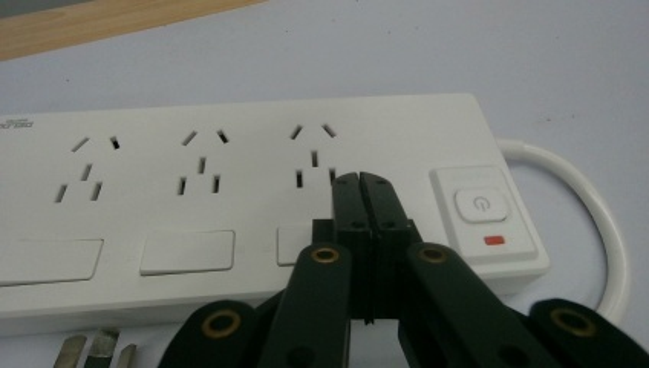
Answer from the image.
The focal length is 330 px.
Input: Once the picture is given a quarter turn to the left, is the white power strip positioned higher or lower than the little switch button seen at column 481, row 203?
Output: lower
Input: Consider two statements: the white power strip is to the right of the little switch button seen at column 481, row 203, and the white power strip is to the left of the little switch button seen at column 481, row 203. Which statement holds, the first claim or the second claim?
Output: the second claim
